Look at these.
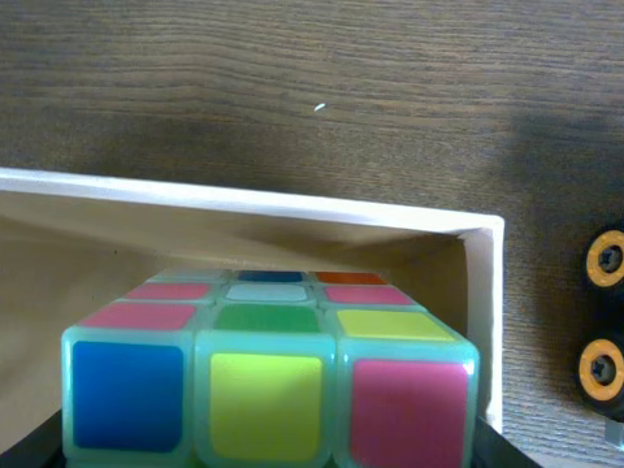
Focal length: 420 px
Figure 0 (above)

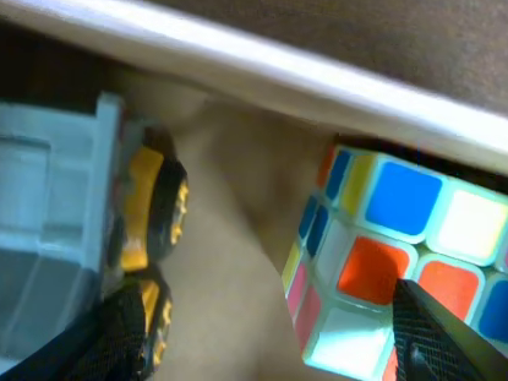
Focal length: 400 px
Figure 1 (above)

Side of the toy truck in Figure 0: right.
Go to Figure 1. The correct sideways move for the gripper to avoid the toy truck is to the right.
